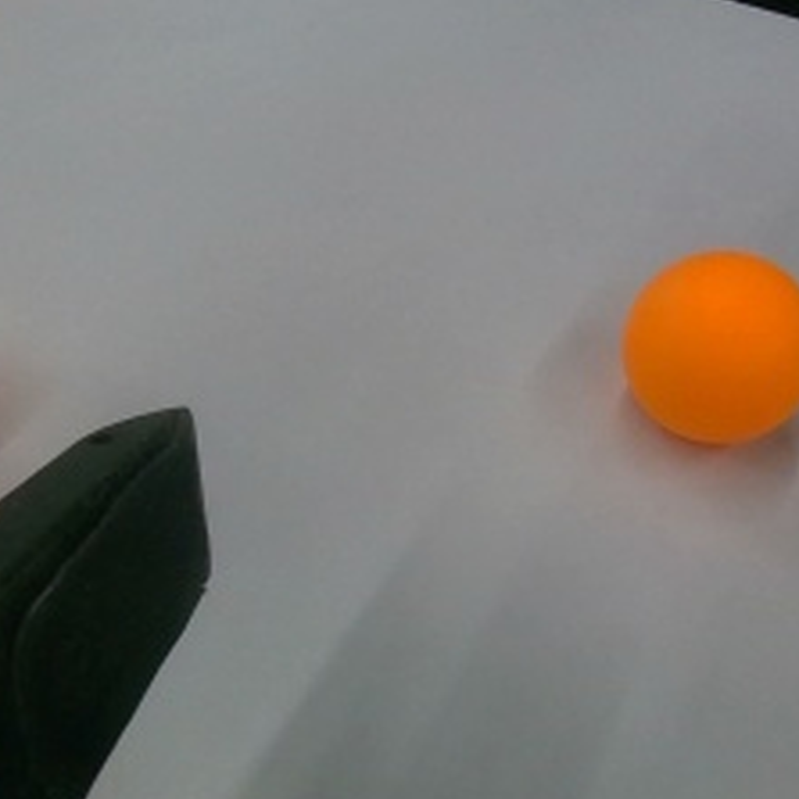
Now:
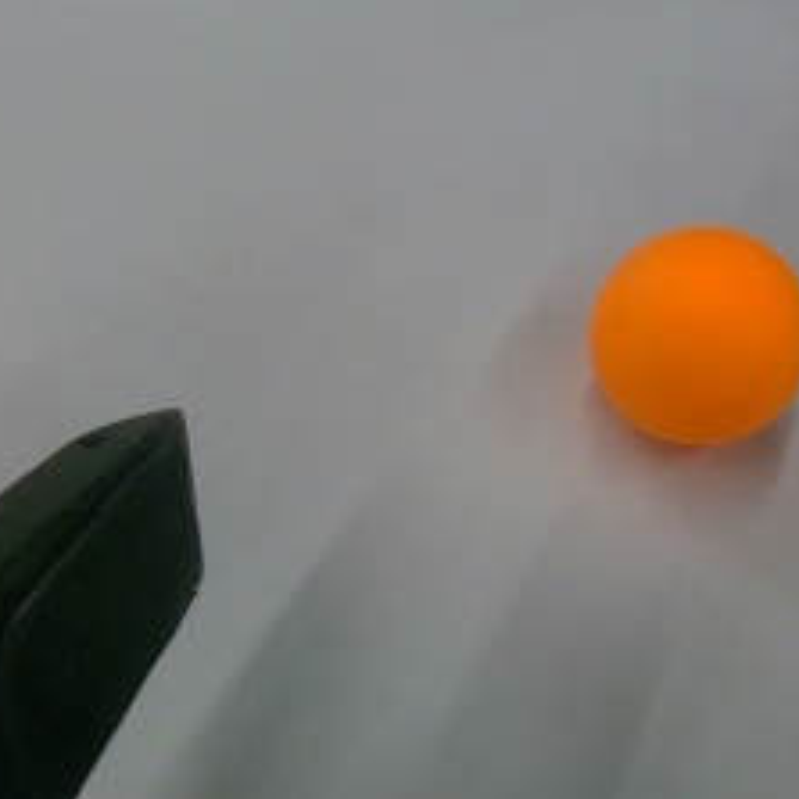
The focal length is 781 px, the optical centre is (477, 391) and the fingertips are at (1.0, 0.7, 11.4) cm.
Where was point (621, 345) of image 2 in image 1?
[650, 357]
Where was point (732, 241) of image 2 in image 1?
[749, 263]
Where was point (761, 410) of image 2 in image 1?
[776, 412]
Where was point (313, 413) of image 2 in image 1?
[377, 422]
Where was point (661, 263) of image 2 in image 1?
[683, 281]
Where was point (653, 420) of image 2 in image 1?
[681, 423]
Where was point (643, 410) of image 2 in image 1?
[671, 414]
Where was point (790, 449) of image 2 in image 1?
out of view
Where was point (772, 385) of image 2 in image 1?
[785, 390]
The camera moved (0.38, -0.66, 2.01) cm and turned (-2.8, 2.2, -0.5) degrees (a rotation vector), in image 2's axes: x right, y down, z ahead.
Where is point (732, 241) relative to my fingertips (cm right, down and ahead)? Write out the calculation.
In image 1: (749, 263)
Lens distortion: small, but the parallax is too slight for a reliable depth
Depth by eye ≈ 13.5 cm
Right of the camera = (x − centre x) × depth / focal length = (732 − 477) × 13.5 / 781 = 4.4 cm
Down from the camera = (y − centre y) × depth / focal length = (241 − 391) × 13.5 / 781 = -2.6 cm
From the fingertips = (right, down, depth) − fingertips = (4.4, -2.6, 13.5) − (1.0, 0.7, 11.4) = (3.4, -3.3, 2.1) cm
If I closed now, would that point be between the fingertips? no
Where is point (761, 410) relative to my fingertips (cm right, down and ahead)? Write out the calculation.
In image 1: (776, 412)
Lens distortion: small
Without the rotation = (776, 412) rotated by (2.8, -2.2, 0.5) degrees = (742, 376)
Parallax in y = 376 − 410 = -34 px
Pixels from centre = 376 − 391 = -15 px
Depth = (focal length × move down − pixels from centre × move ahead) / parallax = (781 × (-0.66) − (-15) × 2.01) / (-34) = (-515.46 − (-30.15)) / (-34) = -485.31 / (-34) = 14.3 cm
Right of the camera = (x − centre x) × depth / focal length = (761 − 477) × 14.3 / 781 = 5.2 cm
Down from the camera = (y − centre y) × depth / focal length = (410 − 391) × 14.3 / 781 = 0.3 cm
From the fingertips = (right, down, depth) − fingertips = (5.2, 0.3, 14.3) − (1.0, 0.7, 11.4) = (4.2, -0.4, 2.9) cm
If I closed now, would that point be between the fingertips? no
